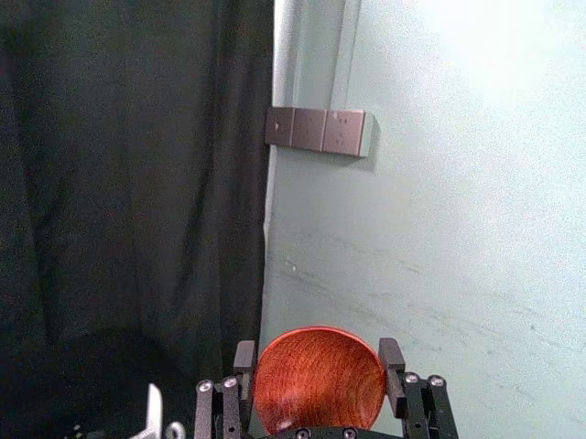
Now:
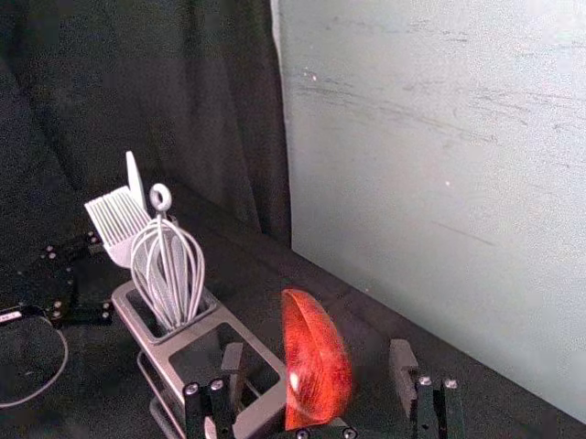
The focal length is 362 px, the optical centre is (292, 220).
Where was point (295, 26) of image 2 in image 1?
[282, 226]
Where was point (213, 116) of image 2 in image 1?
[199, 287]
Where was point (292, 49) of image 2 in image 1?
[277, 242]
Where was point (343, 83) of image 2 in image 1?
[318, 278]
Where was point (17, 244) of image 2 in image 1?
out of view
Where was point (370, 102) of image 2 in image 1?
[340, 299]
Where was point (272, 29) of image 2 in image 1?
[263, 223]
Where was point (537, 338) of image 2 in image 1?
out of view
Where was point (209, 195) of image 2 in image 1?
[179, 357]
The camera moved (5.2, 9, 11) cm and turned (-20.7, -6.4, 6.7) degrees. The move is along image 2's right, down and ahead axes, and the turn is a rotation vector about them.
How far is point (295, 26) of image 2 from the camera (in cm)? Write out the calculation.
Match in image 1: (282, 226)
Lens distortion: small
Corrected for the turn = (282, 226) rotated by (20.7, 6.4, -6.7) degrees = (316, 89)
Disparity in y = 89 - 26 = 63 px
Pixels from centre = 89 - 220 = -131 px
Depth = (focal length · move down - pixels from centre · move ahead) / disparity = (362 · 9 - (-131) · 11) / 63 = (3258 - (-1441)) / 63 = 4699 / 63 = 74.6 cm
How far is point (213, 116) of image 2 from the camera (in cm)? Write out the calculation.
Match in image 1: (199, 287)
Lens distortion: small
Corrected for the turn = (199, 287) rotated by (20.7, 6.4, -6.7) degrees = (242, 163)
Disparity in y = 163 - 116 = 47 px
Pixels from centre = 163 - 220 = -57 px
Depth = (focal length · move down - pixels from centre · move ahead) / disparity = (362 · 9 - (-57) · 11) / 47 = (3258 - (-627)) / 47 = 3885 / 47 = 82.7 cm
